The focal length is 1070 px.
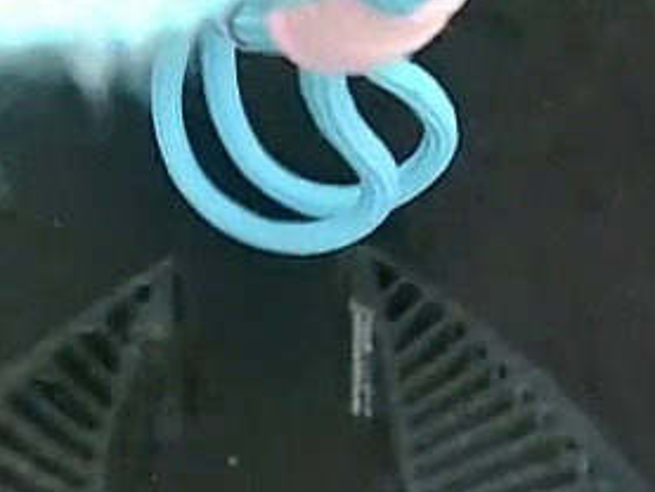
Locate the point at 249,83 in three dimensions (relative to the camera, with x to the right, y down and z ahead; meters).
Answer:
(-0.015, -0.031, 0.202)

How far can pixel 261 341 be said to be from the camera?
0.649 ft

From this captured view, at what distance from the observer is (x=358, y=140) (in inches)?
7.74

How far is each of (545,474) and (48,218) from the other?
120 mm

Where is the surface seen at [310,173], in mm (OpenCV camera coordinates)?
(-3, -14, 202)

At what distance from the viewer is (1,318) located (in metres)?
0.193

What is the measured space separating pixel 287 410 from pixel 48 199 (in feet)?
0.191

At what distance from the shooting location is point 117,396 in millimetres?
113

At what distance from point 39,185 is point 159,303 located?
3.09 inches

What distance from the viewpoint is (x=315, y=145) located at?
0.663 ft

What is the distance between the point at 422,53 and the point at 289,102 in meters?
0.028

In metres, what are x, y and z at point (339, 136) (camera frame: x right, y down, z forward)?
(0.002, -0.020, 0.197)

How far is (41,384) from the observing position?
0.365 feet

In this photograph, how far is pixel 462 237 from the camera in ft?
0.672

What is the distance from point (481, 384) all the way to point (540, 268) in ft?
0.309

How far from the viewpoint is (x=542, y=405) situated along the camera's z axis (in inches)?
4.40

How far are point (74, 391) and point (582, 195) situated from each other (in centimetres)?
12.6

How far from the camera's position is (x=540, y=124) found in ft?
0.685
